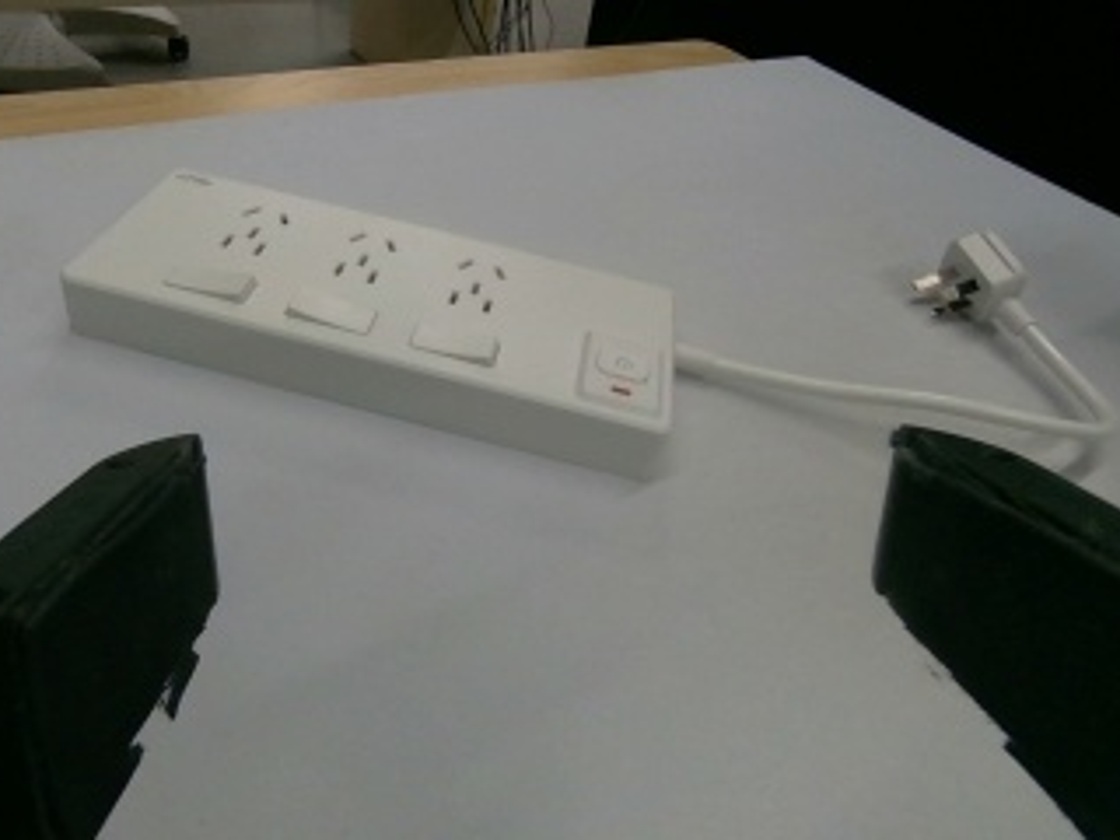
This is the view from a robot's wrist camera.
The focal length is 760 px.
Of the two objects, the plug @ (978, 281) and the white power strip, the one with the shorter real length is the plug.
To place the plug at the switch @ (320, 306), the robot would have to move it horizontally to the left in the image.
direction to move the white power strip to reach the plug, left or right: right
